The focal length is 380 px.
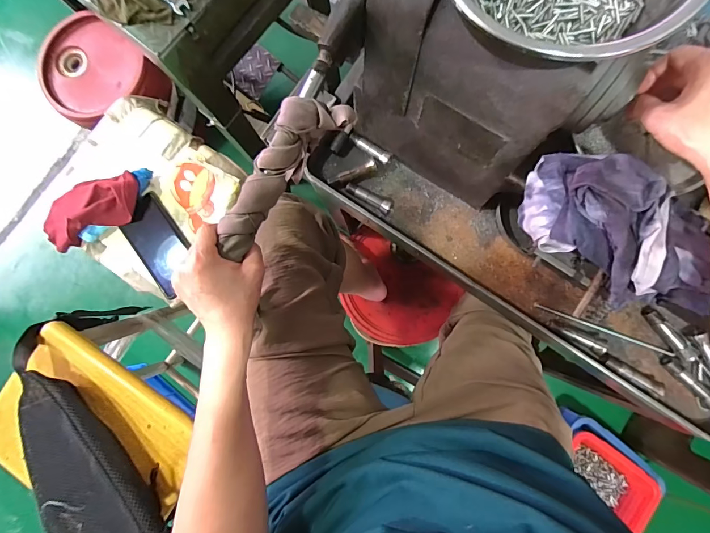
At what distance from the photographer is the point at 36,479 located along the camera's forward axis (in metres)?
0.494

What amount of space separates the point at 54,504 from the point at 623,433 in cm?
133.8

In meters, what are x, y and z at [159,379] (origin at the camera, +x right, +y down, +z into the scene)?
(-0.595, 0.343, 1.150)

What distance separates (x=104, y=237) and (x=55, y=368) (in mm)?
209

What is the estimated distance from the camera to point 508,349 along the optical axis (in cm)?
54.1

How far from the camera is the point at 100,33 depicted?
1040 millimetres

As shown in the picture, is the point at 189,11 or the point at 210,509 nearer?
the point at 210,509

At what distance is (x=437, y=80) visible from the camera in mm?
378

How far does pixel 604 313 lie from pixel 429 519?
40.7cm

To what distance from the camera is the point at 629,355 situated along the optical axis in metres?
0.538

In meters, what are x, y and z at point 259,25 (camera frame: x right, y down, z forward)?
(-0.181, -0.455, 0.714)

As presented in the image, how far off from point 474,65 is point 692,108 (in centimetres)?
17.0

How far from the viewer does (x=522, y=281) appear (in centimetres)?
54.9

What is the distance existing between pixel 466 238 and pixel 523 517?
377mm

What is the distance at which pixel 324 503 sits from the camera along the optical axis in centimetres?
34.1

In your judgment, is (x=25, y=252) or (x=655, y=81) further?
(x=25, y=252)

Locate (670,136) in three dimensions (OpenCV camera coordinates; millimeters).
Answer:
(249, -103, 297)

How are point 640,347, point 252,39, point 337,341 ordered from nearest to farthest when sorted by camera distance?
point 337,341
point 640,347
point 252,39

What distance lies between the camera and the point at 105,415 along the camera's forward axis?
1.790 feet

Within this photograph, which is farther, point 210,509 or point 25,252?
point 25,252

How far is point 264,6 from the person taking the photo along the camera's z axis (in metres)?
0.692

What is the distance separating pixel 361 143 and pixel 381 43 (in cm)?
20.2

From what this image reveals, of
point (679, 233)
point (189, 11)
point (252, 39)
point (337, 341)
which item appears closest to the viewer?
point (679, 233)
